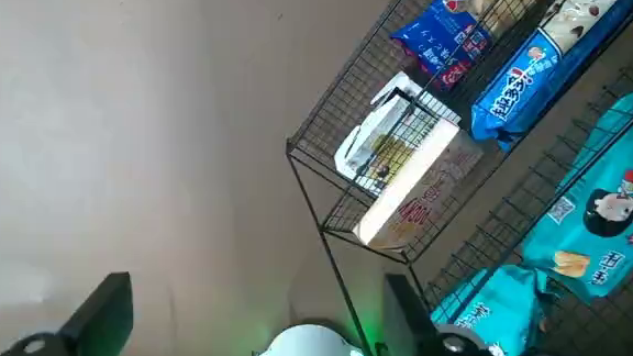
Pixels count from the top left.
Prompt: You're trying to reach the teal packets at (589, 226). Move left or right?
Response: The teal packets at (589, 226)? right.

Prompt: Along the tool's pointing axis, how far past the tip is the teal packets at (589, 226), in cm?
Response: About 8.6 centimetres.

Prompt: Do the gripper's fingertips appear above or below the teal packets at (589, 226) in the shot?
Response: In the shot, the gripper's fingertips are below the teal packets at (589, 226).

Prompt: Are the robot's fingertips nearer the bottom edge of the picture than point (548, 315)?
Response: No.

